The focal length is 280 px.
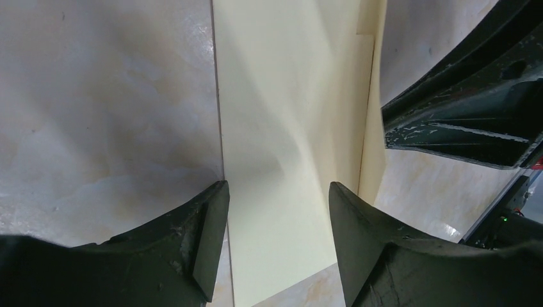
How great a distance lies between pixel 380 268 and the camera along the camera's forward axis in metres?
0.07

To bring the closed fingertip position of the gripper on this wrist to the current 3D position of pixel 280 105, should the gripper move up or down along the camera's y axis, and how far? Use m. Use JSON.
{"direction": "up", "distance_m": 0.046}

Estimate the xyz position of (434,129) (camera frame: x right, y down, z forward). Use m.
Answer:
(0.092, -0.014, 0.159)

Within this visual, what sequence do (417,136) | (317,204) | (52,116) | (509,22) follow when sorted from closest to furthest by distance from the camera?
(52,116) → (509,22) → (417,136) → (317,204)

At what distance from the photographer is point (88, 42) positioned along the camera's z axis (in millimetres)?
102

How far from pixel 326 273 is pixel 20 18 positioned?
0.24m

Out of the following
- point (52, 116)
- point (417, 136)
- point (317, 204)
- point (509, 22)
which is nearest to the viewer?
point (52, 116)

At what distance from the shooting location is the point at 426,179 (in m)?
0.28

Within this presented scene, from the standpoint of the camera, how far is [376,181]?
0.737 feet

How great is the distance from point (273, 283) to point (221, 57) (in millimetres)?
157

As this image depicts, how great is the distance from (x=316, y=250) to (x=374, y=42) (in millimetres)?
156

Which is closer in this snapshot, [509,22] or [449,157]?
[509,22]

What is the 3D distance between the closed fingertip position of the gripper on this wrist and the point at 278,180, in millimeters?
23

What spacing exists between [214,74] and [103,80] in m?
0.05

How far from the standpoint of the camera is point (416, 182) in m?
0.27

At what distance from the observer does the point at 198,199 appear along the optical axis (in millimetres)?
112

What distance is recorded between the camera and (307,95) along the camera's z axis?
16.4cm

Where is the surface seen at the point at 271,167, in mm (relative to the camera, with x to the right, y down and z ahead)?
(-3, 9, 166)

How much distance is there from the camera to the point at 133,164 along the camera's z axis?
4.87 inches

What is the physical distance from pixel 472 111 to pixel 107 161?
0.18 meters

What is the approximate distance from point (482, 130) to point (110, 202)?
19.0 cm

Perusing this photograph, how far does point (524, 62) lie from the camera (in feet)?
0.38

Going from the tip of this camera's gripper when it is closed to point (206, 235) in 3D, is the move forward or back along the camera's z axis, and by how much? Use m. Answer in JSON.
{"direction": "back", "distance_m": 0.044}

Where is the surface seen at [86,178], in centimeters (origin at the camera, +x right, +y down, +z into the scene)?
(-7.9, 1.0, 11.5)

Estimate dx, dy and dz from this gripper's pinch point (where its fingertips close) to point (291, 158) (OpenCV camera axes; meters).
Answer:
(0.009, -0.016, 0.023)

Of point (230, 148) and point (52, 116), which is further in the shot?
point (230, 148)

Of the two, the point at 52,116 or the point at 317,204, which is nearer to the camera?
the point at 52,116
